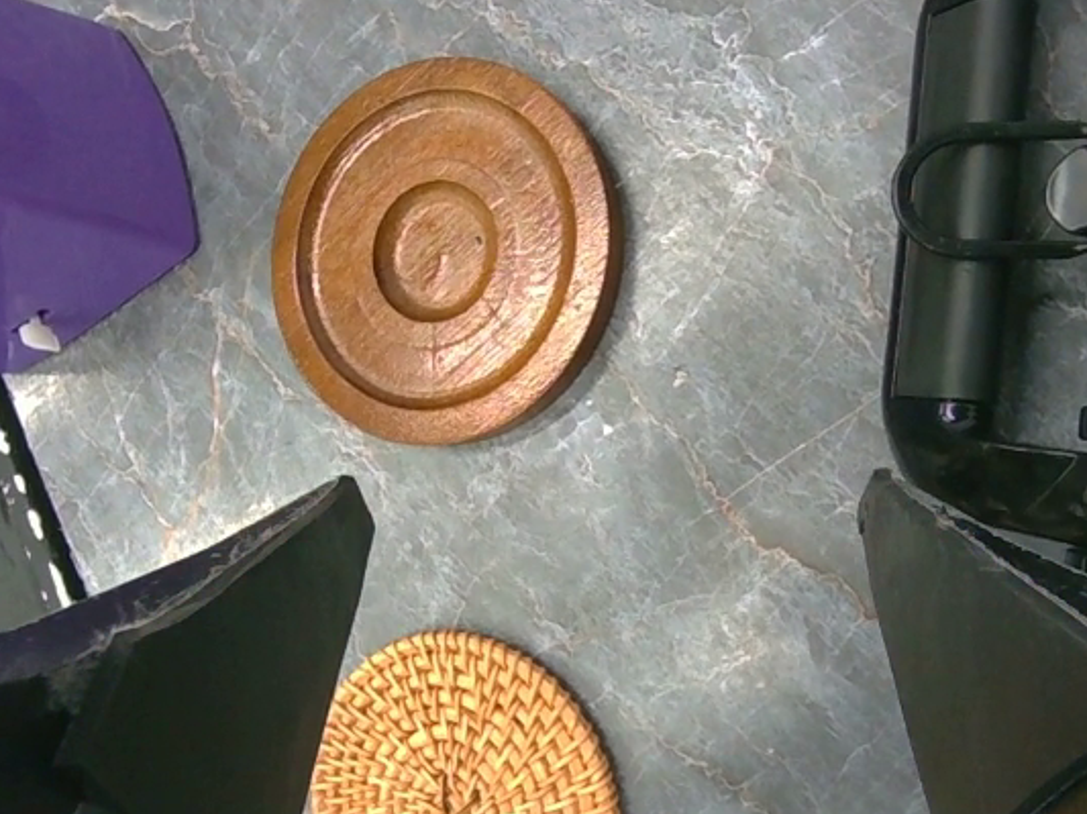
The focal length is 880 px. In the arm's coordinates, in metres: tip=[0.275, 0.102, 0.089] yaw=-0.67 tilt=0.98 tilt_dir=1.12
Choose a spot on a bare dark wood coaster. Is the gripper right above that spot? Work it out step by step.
Bare dark wood coaster: pixel (443, 247)
Spot straight below the gripper: (717, 481)
Offset right in the image ~ -0.078 m
Offset up in the image ~ 0.066 m
Image right, in the arm's axes = (cos(yaw), sin(yaw)) = (cos(-0.67), sin(-0.67)) = (0.784, -0.621)
Image up, in the arm's axes = (-sin(yaw), cos(yaw)) = (0.621, 0.784)
Move = offset right * image right + offset up * image up = -0.078 * (0.784, -0.621) + 0.066 * (0.621, 0.784) = (-0.020, 0.100) m
Goal = tip + move = (0.275, 0.102) + (-0.020, 0.100) = (0.255, 0.202) m
Distance to move = sqrt((-0.020)**2 + 0.100**2) = 0.102 m
Lined up (within 0.02 m)? 0.102 >= 0.02, so no
